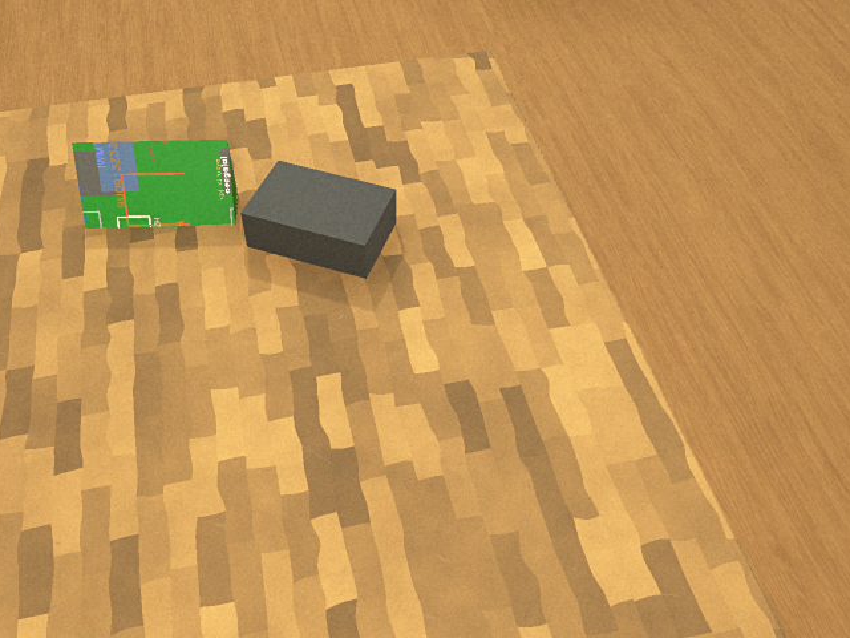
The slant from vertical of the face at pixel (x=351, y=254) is 0 deg.
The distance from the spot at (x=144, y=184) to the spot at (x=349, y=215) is 14.2 centimeters.
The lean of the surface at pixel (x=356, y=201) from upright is 90 deg.
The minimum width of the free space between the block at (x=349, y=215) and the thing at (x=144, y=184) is 1.7 centimeters.
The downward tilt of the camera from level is 50 deg.
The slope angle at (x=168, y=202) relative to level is 62 deg.
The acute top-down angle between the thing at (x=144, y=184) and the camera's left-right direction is 3 deg.
